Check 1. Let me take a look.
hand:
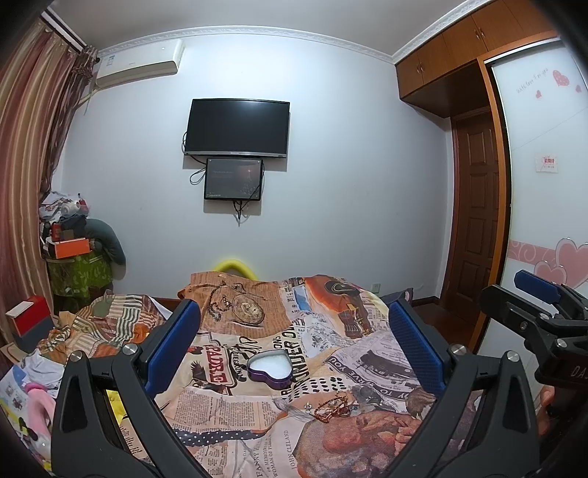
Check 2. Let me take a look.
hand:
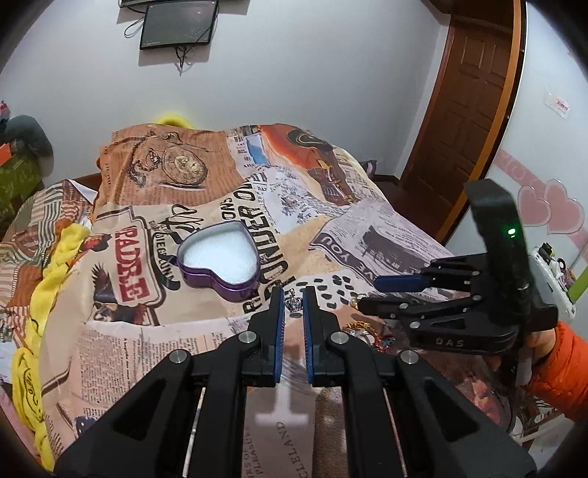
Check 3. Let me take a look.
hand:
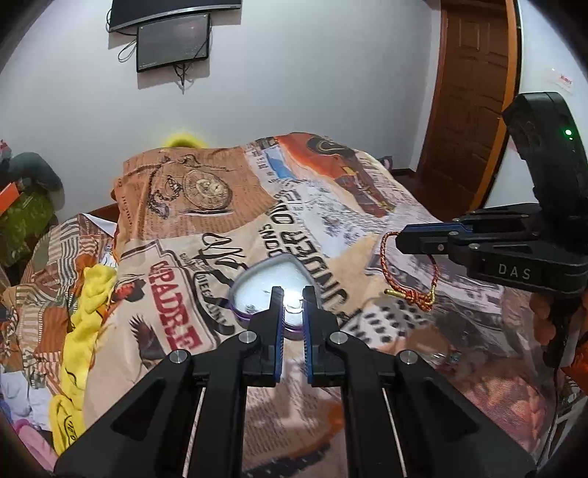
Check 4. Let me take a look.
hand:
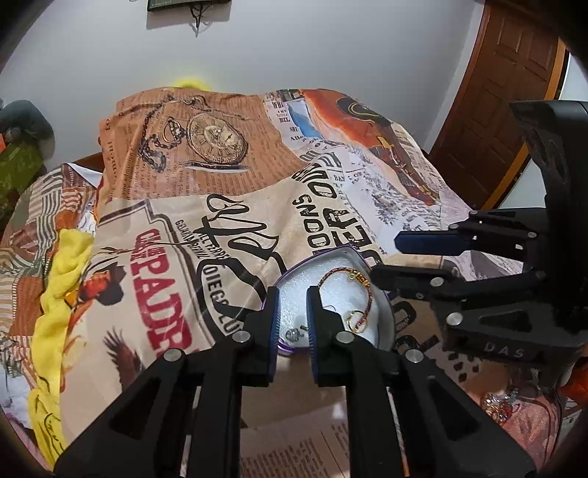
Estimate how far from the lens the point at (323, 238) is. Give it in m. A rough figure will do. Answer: 0.2 m
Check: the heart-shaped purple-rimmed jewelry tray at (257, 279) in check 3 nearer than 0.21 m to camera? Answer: no
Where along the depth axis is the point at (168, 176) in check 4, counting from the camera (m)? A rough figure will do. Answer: 0.3 m
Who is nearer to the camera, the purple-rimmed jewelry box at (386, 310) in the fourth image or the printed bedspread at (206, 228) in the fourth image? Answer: the purple-rimmed jewelry box
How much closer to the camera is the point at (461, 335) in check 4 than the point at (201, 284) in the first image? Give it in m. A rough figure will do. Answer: 0.7 m
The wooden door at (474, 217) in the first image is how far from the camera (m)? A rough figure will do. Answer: 1.6 m
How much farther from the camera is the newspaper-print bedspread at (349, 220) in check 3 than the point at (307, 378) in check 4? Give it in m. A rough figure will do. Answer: 0.2 m
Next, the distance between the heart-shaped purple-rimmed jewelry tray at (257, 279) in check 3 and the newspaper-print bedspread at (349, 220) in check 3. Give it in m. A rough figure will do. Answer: 0.2 m
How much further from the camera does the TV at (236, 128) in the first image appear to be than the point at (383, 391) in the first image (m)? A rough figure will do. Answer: 1.1 m
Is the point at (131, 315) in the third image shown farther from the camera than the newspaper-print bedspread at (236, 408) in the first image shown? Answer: no
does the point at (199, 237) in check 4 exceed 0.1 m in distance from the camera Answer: yes
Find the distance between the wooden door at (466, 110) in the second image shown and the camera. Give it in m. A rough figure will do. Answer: 1.2 m
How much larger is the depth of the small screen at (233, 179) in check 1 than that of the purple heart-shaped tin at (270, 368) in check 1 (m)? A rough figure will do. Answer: 1.0 m
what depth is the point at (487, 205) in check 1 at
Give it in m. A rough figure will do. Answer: 1.4 m
